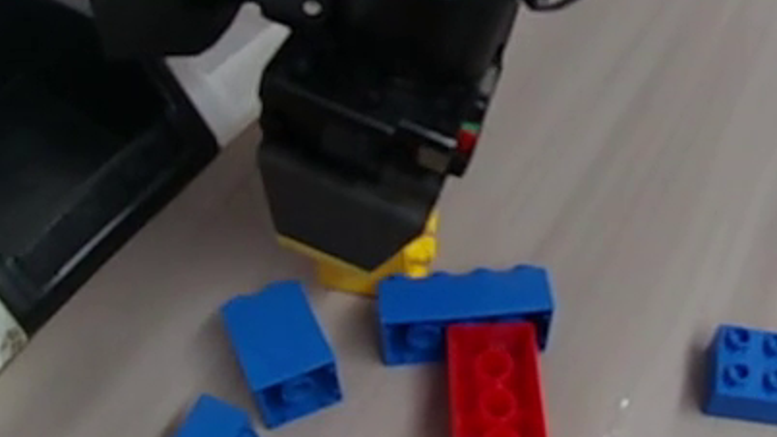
### Reading the image from right to left, which do you come to first, the blue lego at (285, 352) or the blue brick at (768, 378)?
The blue brick.

### Would choosing the blue brick at (768, 378) be an error if the request was for whichever of the blue brick at (768, 378) and the blue lego at (285, 352) is further left in the image?
Yes.

